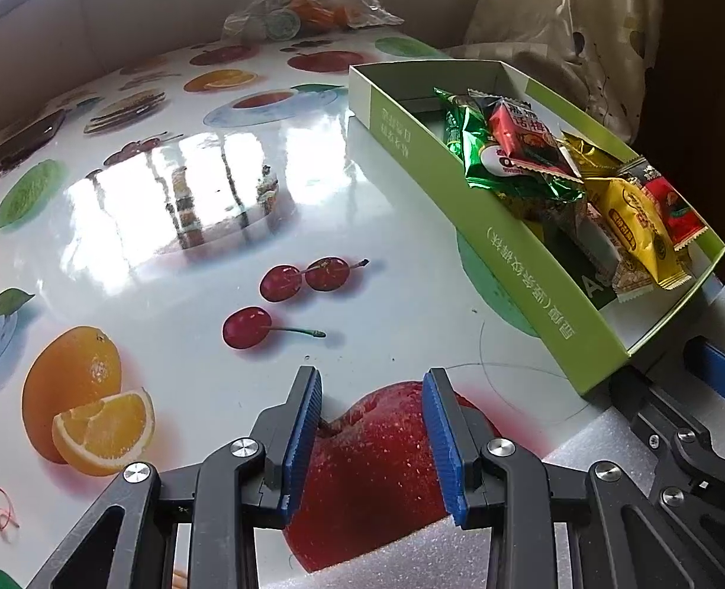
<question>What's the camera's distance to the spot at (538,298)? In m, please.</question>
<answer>about 0.136 meters</answer>
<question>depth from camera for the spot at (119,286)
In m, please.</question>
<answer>about 0.151 meters</answer>
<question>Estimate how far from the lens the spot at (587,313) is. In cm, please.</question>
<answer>about 11.3 centimeters</answer>
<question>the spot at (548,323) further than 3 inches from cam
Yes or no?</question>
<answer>yes</answer>
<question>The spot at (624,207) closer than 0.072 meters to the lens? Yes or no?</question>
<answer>no</answer>
